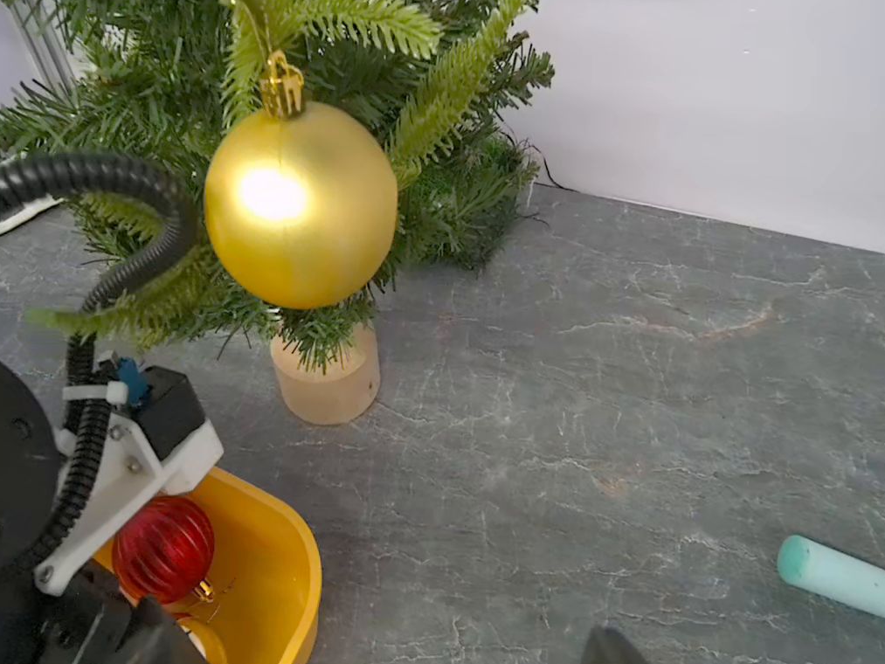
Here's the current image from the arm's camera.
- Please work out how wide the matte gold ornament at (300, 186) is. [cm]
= 5.5
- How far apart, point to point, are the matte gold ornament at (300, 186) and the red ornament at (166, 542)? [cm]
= 22.5
